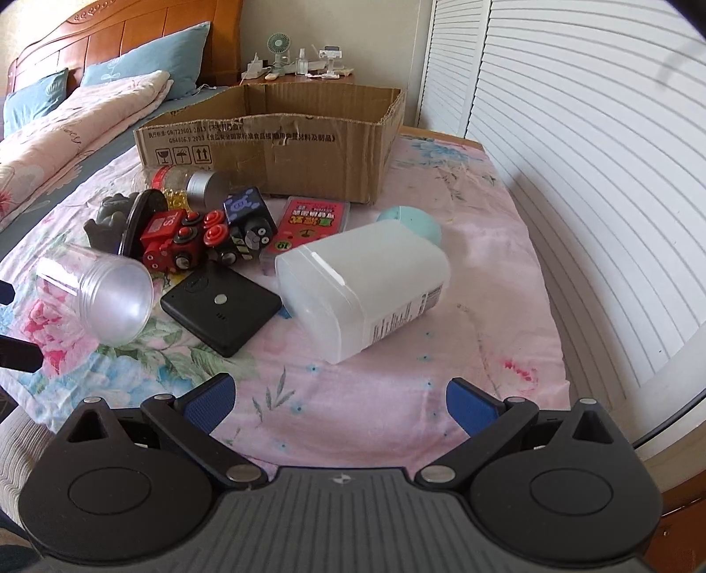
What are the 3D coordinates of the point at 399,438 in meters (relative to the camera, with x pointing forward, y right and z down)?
(0.143, 0.026, 0.063)

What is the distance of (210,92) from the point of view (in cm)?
104.1

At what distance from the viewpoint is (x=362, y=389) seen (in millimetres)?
162

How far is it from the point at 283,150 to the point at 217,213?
80 millimetres

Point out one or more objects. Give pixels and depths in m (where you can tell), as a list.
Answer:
- flat black case (220,303): 0.190 m
- clear plastic jar (99,295)
- small fan (279,46): 1.056 m
- dark toy cube (246,215): 0.212 m
- silver lid (205,187): 0.241 m
- wooden nightstand (295,79)

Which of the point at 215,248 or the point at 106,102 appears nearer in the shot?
the point at 215,248

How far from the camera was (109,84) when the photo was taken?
2.812 feet

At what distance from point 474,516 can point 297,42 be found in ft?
5.501

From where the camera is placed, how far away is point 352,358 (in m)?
0.176

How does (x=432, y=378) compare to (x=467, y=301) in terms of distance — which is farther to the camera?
(x=467, y=301)

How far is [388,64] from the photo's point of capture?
4.091 feet

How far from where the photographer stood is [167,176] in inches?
9.61

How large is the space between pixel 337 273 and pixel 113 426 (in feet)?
0.398

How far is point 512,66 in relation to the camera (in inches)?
18.16

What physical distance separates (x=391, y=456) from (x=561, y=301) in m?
0.390

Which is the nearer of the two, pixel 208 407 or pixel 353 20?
pixel 208 407

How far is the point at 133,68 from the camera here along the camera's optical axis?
889 millimetres

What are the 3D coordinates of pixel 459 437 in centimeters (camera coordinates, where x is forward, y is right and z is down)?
(14.2, 5.6, 6.5)
